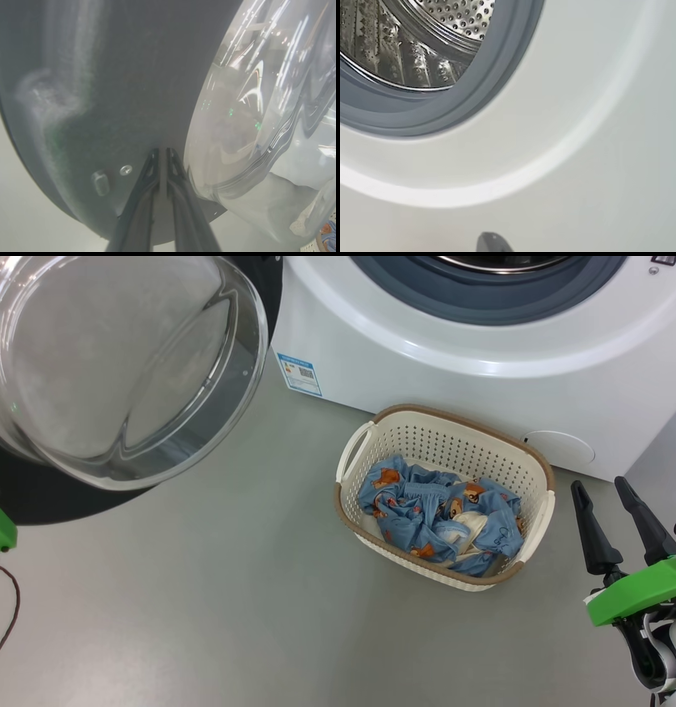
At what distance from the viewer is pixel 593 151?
32.3 cm

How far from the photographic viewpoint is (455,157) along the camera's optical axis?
0.399m

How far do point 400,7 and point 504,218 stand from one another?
1.619 feet

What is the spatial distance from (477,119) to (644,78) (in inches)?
5.40

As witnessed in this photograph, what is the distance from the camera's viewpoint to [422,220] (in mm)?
438

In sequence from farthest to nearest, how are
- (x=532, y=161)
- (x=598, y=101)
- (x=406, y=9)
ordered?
(x=406, y=9), (x=532, y=161), (x=598, y=101)

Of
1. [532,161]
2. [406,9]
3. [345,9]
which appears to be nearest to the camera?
[532,161]

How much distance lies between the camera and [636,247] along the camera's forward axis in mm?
356

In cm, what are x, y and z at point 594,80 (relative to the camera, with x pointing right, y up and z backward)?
(5.6, 2.9, -31.3)

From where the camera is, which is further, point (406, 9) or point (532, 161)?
point (406, 9)

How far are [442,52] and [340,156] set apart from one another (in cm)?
33.1

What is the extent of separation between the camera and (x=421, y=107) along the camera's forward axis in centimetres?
39.4

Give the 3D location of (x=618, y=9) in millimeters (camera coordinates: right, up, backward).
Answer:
(63, 68, -288)

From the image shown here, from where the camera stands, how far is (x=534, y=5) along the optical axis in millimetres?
305

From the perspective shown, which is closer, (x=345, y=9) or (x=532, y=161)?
(x=532, y=161)

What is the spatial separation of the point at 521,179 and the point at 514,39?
0.390ft

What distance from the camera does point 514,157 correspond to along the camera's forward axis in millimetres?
371

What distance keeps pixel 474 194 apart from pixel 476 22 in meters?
0.395

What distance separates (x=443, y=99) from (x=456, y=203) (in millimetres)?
110

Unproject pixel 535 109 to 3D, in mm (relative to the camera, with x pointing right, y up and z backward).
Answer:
(20, 12, -344)

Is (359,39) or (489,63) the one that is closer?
(489,63)

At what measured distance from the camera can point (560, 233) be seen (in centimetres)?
37.5

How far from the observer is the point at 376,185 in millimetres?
455
